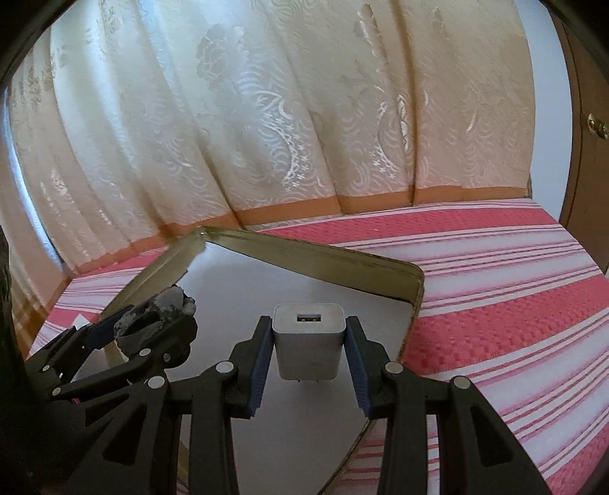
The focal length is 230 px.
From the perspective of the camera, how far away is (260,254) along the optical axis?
0.266m

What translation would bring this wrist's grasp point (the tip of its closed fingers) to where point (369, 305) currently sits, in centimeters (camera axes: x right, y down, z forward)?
(5.2, 0.1, 6.5)

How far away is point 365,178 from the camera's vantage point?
29.6cm

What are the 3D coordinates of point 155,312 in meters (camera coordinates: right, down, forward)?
(-0.098, 0.032, 0.125)

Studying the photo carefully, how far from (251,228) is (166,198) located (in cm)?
15.5

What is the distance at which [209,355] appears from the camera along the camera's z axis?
189 mm

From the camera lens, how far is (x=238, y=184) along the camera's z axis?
316 millimetres

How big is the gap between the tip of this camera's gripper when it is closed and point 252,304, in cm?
11.4

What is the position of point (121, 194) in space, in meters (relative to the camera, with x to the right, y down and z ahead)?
(-0.316, -0.115, 0.292)

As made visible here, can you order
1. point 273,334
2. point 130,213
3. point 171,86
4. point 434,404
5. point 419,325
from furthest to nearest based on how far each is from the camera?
point 130,213 → point 171,86 → point 419,325 → point 273,334 → point 434,404

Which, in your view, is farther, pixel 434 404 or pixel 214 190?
pixel 214 190

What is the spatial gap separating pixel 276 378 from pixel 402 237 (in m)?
0.213

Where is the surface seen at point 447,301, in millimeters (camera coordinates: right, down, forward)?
(127, 36, 184)

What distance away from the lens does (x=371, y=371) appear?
7.7cm

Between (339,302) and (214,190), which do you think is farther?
(214,190)

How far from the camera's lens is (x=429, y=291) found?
0.198 m

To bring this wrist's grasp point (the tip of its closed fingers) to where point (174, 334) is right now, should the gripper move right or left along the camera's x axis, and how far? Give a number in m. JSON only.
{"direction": "left", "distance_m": 0.080}

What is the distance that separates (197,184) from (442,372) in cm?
35.9

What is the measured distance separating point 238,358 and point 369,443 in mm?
107

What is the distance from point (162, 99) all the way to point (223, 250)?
23.2 centimetres

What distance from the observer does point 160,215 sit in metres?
0.359

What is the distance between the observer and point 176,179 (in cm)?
28.8

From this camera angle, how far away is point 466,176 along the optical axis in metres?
0.277

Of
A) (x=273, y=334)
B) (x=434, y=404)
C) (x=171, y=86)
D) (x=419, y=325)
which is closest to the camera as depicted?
(x=434, y=404)

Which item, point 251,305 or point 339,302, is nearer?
point 339,302

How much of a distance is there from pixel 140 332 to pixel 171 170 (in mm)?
260

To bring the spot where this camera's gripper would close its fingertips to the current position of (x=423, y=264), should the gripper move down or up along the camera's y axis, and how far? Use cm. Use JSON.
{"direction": "up", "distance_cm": 3.4}
